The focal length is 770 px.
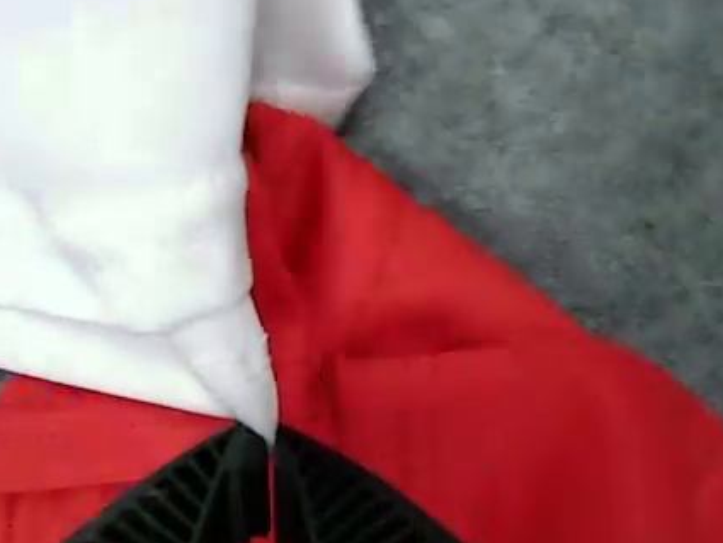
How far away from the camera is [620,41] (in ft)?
0.512

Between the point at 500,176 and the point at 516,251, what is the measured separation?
0.053 ft

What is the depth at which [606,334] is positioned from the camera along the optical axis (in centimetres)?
17.0

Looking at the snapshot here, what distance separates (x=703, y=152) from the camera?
16.2cm

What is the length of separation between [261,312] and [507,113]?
2.43 inches

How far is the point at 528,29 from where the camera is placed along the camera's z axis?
0.500 feet

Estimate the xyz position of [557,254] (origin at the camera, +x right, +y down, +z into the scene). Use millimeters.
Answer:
(40, -3, 162)

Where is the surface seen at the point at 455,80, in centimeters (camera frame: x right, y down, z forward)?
(1.8, -3.6, 15.2)

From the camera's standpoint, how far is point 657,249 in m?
0.165

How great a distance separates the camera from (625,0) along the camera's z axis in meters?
0.155

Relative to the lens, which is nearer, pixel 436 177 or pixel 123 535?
pixel 123 535

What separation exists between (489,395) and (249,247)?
5.3 cm

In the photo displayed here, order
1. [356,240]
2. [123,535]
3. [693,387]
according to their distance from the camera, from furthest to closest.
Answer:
[693,387] → [356,240] → [123,535]

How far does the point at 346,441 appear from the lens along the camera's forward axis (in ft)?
0.467

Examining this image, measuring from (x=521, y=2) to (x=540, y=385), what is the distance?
0.237 feet

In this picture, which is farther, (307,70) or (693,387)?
(693,387)

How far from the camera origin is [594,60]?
156 mm

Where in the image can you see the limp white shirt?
(29,140)
